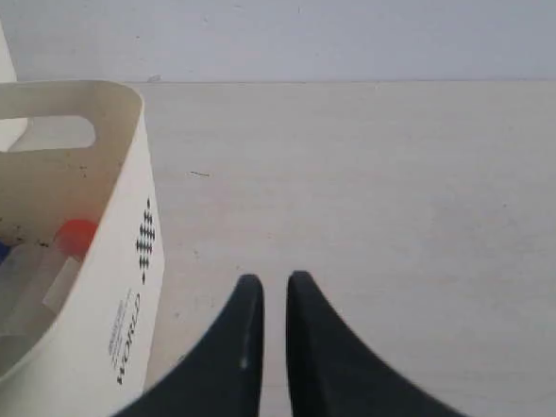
[request] From where the camera sits, does point 342,39 lie nearer than point 316,347? Answer in JSON.
[reply] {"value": false}
[request] From where the camera sits, does point 361,323 lie nearer than point 356,184? Answer in JSON.
[reply] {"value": true}
[request] From where the camera sits, does point 372,14 lie nearer than point 449,231? Answer in JSON.
[reply] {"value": false}
[request] Give me the depth of point 241,27. Give it in cm. Answer in JSON.
[reply] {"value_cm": 59.4}
[request] How far do you reckon point 241,27 is from point 316,347? Give it in cm. Answer in JSON.
[reply] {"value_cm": 57.6}
[request] In the actual world, point 361,323 is how far from point 372,14? Give it in cm. Answer in JSON.
[reply] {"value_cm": 40.7}
[request] If you measured straight from point 449,231 to point 342,39 with a ruler, what would you get? Give it in cm. Answer in JSON.
[reply] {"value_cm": 31.1}
